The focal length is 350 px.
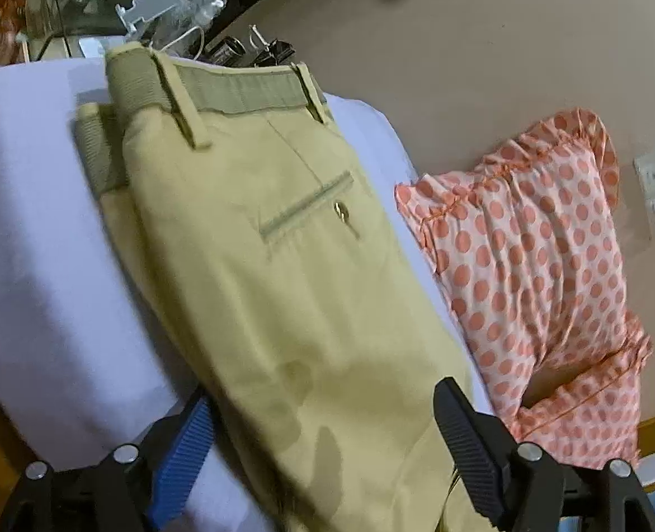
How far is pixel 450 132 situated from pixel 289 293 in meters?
0.586

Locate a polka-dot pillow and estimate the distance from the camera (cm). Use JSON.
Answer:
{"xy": [533, 268], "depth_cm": 48.4}

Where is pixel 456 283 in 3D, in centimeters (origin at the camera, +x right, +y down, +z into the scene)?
(17.8, 2.2, 45.1)

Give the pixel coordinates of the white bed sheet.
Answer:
(13, 268)

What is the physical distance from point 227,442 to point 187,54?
0.659 metres

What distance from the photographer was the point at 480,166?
1.796ft

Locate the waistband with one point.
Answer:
(248, 92)

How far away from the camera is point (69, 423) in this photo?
2.67 inches

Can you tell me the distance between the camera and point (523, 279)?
473mm

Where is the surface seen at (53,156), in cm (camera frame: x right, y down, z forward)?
(-9.1, -3.9, 8.3)

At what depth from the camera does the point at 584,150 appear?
18.64 inches

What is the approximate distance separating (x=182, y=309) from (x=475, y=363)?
0.497 metres

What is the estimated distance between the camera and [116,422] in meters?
0.080

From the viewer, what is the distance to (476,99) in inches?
21.73

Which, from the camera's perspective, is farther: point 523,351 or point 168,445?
point 523,351

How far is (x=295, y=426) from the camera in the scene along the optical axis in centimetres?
11.1

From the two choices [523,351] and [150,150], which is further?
[523,351]

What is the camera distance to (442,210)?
1.564ft

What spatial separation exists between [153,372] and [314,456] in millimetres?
66

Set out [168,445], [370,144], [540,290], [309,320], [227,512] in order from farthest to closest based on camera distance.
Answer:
[540,290] > [370,144] > [309,320] > [227,512] > [168,445]
